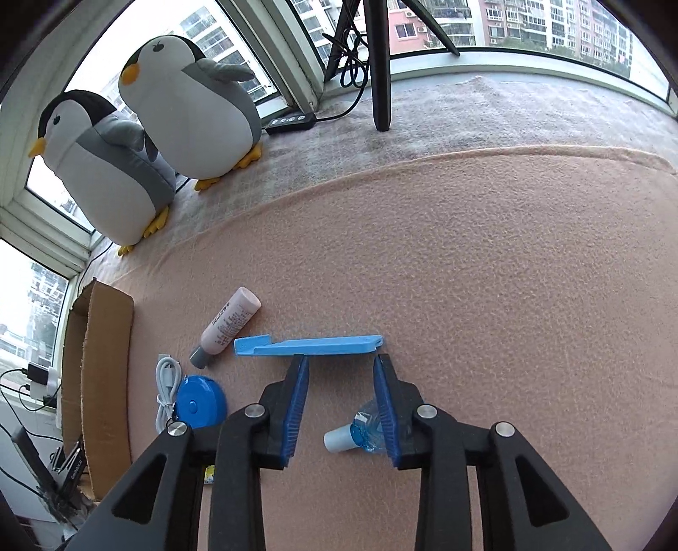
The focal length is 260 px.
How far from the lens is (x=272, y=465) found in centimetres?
6.5

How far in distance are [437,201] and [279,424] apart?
0.538ft

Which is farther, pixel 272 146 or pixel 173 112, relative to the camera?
pixel 272 146

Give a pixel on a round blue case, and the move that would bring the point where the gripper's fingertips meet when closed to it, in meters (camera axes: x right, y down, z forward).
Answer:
[201, 405], offset (-0.100, 0.043, 0.027)

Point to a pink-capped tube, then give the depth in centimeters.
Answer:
(229, 326), 16.9 centimeters

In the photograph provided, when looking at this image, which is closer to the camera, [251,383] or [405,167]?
[251,383]

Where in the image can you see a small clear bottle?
(365, 428)

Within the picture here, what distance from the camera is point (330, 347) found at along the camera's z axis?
11.6 centimetres

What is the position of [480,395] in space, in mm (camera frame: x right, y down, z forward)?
(74, 53, 116)

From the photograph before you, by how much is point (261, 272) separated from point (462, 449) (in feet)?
0.580

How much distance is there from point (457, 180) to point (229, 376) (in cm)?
22.0

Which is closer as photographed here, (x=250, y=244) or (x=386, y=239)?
(x=386, y=239)

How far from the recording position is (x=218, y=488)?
4.5 cm

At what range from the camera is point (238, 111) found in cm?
21.3

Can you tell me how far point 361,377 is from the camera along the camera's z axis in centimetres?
14.2

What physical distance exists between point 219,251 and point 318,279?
113 mm

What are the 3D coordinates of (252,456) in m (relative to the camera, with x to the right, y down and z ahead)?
(-0.024, 0.045, 0.060)

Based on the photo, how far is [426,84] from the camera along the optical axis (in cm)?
22.9

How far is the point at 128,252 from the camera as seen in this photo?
0.330m

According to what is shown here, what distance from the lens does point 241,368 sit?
0.171m
